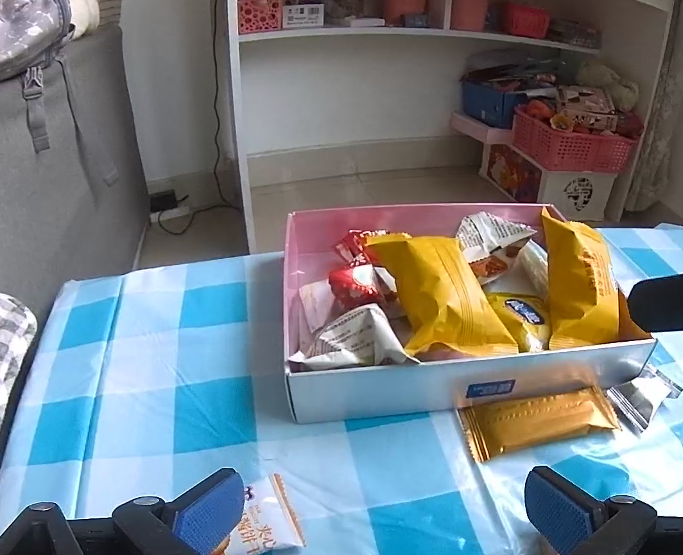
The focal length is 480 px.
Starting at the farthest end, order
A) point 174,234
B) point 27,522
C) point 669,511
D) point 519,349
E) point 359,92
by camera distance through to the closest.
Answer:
point 359,92 → point 174,234 → point 519,349 → point 669,511 → point 27,522

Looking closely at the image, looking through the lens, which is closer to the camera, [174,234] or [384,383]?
[384,383]

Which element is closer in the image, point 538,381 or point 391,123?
point 538,381

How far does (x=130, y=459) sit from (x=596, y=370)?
0.312 metres

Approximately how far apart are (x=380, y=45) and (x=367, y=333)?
1.116 metres

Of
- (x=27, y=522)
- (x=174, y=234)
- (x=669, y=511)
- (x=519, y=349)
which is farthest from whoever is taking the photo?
(x=174, y=234)

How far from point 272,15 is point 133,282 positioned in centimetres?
77.7

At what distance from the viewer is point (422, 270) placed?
0.986ft

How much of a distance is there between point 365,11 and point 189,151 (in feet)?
1.822

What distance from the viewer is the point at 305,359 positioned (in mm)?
274

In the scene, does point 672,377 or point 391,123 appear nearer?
point 672,377

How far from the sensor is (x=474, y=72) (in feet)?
4.022

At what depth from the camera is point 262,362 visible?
13.12 inches

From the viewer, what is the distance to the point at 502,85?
1.146 metres

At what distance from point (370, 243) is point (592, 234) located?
17.5 cm

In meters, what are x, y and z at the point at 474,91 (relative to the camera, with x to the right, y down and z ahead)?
(0.354, -0.530, 1.235)

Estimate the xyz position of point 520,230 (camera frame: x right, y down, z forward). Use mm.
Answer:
(141, -41, 363)

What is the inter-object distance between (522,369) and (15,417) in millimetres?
362

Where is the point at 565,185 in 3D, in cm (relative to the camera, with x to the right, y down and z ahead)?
(55.3, -25.0, 110.3)

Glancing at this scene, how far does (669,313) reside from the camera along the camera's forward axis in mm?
130

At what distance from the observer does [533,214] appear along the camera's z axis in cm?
43.5

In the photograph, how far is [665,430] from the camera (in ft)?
0.873

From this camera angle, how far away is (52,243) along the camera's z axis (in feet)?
1.678
